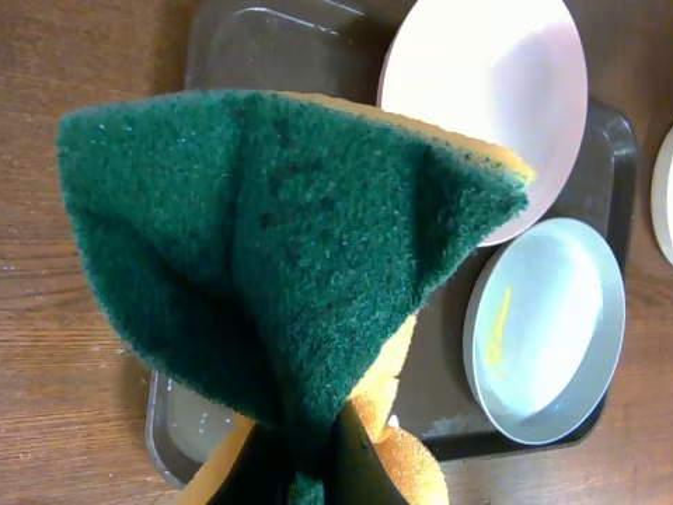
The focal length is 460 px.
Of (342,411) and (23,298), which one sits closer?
(342,411)

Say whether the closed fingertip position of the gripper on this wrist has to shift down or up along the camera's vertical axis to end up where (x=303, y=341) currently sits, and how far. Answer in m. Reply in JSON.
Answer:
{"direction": "up", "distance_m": 0.019}

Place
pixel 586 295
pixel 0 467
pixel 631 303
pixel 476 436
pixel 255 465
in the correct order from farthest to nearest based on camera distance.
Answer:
pixel 631 303 > pixel 586 295 > pixel 476 436 > pixel 0 467 > pixel 255 465

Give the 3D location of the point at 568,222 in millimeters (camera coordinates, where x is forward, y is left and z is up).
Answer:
(385, -192, 25)

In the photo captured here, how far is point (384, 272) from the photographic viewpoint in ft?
0.25

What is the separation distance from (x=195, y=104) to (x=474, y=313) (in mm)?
314

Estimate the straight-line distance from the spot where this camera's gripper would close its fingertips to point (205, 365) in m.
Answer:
0.03

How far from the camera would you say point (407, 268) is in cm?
7.7

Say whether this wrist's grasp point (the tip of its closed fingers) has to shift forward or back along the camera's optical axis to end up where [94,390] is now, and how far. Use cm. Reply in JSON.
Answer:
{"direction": "forward", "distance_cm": 14.3}

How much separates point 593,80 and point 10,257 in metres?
0.47

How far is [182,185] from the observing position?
0.248 ft

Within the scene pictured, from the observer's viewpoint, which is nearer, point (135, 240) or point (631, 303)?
point (135, 240)

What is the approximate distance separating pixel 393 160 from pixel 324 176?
1.2cm

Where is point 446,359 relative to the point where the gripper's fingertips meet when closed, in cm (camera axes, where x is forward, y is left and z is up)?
(26.0, -9.0, -4.9)

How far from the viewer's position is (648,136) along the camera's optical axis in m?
0.47

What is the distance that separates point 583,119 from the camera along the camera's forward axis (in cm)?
36.8

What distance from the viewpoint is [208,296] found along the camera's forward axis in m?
0.08

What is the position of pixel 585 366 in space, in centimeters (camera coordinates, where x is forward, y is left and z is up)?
(43.0, -22.9, -10.6)

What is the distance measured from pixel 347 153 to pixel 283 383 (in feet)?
0.13

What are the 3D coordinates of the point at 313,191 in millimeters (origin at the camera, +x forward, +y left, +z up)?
(75, 4, 10)

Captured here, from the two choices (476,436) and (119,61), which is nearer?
(119,61)

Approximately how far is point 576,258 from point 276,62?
0.31 m

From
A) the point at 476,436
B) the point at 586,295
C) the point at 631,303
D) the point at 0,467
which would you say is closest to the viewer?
the point at 0,467

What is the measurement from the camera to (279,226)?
0.247 ft

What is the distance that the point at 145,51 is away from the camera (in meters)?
0.24

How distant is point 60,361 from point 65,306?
1.14 inches

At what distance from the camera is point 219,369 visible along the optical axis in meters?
0.08
